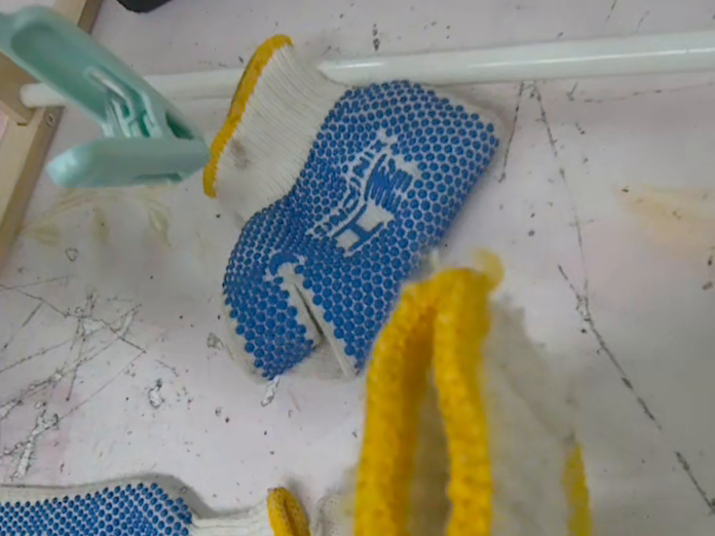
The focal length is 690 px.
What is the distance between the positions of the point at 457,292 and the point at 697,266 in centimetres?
18.2

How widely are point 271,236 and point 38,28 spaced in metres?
0.148

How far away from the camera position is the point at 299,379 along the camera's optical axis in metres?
0.283

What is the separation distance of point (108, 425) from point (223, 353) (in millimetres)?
70

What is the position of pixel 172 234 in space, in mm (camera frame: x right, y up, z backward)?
(-96, 15, -350)

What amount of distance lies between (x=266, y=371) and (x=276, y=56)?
0.129 m

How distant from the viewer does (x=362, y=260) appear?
260mm

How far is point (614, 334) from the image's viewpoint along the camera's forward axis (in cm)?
23.8

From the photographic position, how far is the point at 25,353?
0.366 m

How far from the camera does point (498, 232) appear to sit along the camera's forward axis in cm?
27.1

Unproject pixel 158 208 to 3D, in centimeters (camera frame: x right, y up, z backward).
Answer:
(-10.6, 2.8, -36.1)

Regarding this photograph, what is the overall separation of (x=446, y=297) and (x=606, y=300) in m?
0.178

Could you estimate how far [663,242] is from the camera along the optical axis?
9.60 inches

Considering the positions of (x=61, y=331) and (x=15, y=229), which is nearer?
(x=61, y=331)

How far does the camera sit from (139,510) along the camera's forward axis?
11.08 inches

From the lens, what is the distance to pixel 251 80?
308mm

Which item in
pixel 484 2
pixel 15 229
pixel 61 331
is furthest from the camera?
pixel 15 229

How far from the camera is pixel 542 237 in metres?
0.263

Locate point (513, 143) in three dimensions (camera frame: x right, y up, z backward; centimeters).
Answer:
(6.0, 4.5, -28.4)

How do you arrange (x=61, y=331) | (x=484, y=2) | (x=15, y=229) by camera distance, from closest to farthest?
(x=484, y=2) < (x=61, y=331) < (x=15, y=229)

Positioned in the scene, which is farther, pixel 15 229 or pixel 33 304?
pixel 15 229

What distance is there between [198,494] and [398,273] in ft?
0.405
